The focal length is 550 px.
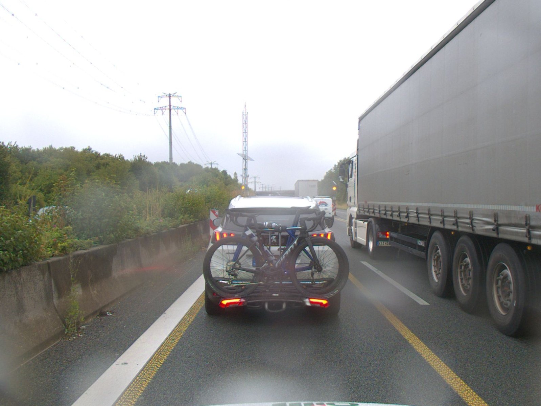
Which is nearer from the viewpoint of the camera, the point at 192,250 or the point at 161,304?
the point at 161,304

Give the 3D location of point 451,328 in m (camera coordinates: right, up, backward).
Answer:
(2.22, -1.47, -6.63)

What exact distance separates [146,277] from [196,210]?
7874 millimetres

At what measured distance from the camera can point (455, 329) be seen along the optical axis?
654 centimetres

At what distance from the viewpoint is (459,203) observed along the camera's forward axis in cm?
781

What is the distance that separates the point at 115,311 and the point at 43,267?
172 centimetres

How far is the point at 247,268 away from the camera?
6.65m

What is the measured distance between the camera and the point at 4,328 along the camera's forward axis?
16.7ft

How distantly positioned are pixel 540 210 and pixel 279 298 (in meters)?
2.84

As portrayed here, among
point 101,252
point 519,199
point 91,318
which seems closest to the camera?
point 519,199

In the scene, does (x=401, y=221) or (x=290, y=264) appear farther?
(x=401, y=221)

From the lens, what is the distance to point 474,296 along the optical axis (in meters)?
7.45

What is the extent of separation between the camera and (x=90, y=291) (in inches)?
288

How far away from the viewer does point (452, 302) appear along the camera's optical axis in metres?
8.32

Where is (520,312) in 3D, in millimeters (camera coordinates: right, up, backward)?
(2876, -1197, -6208)

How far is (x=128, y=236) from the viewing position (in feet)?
32.7

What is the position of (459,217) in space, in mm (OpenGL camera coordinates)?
(2767, -203, -7924)

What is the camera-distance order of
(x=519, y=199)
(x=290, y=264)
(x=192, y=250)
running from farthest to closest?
(x=192, y=250)
(x=290, y=264)
(x=519, y=199)

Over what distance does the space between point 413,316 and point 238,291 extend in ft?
8.64

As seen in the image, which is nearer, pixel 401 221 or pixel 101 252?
pixel 101 252

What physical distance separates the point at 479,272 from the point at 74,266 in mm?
5299

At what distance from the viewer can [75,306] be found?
6.31m

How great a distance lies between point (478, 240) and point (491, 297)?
2.60 feet
